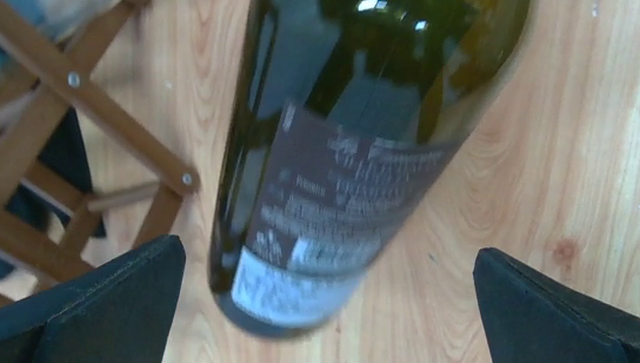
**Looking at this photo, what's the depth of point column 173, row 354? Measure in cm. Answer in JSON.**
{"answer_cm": 43.6}

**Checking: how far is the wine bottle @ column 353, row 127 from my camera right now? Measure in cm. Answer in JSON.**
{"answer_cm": 12.6}

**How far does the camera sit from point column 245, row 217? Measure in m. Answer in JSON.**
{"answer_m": 0.166}

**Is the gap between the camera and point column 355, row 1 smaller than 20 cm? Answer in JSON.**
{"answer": true}

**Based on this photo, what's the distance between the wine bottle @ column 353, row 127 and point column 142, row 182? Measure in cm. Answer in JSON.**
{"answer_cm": 33.9}

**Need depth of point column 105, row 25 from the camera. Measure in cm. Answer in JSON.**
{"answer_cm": 35.9}

